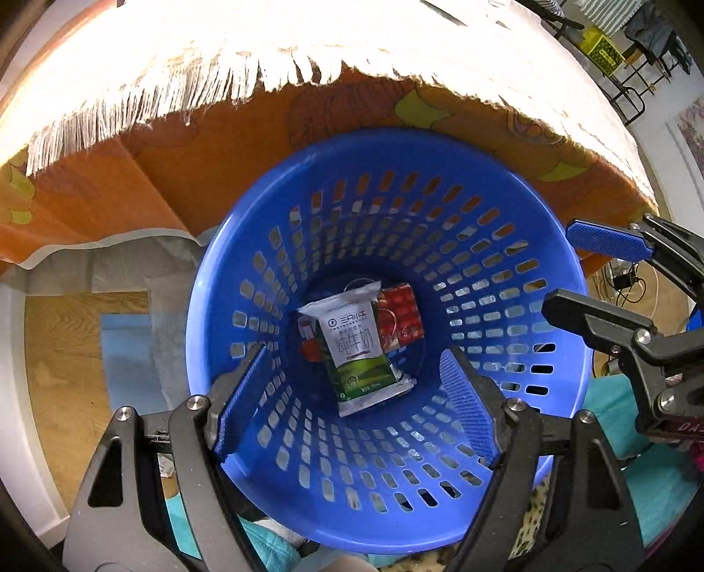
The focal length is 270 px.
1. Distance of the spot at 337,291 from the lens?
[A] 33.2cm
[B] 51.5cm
A
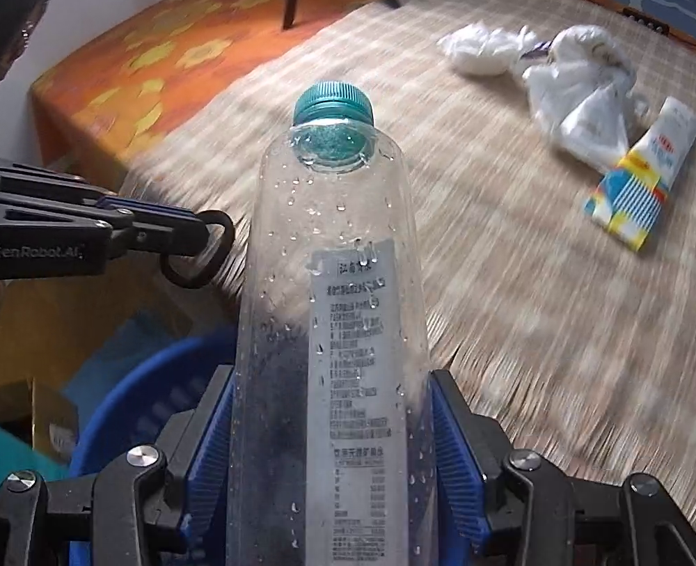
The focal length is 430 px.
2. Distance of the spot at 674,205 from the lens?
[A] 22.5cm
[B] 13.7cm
A
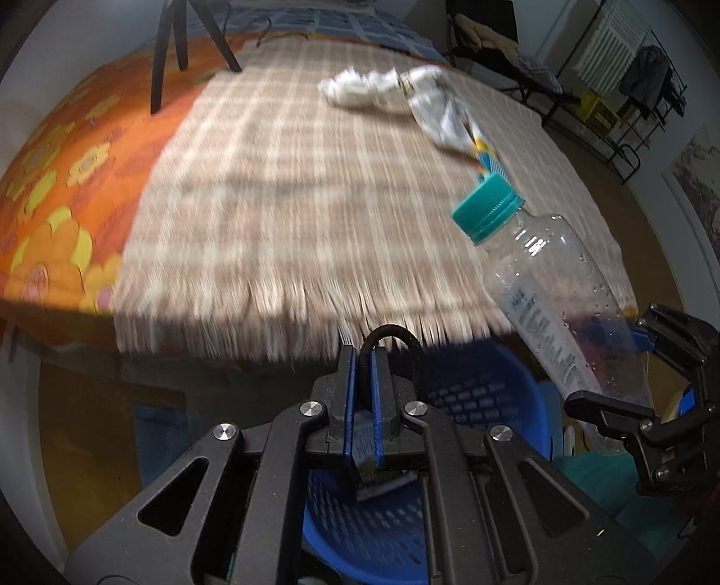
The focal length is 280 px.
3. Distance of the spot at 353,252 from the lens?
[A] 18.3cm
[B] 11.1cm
A
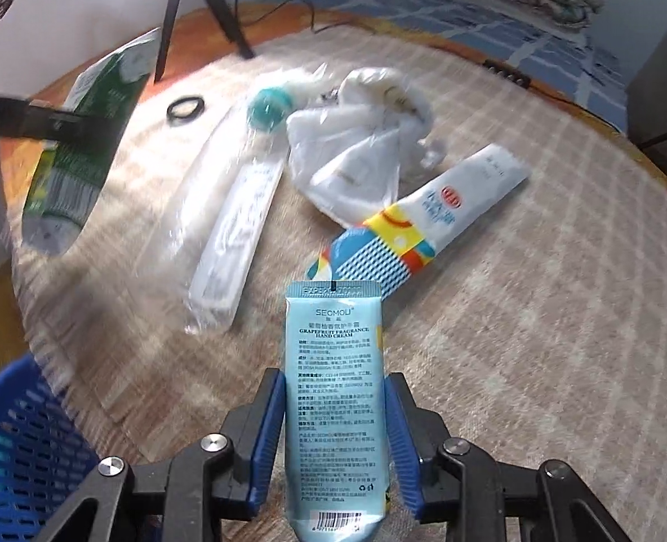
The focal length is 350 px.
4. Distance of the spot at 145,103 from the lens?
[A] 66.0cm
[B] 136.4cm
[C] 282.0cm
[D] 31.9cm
D
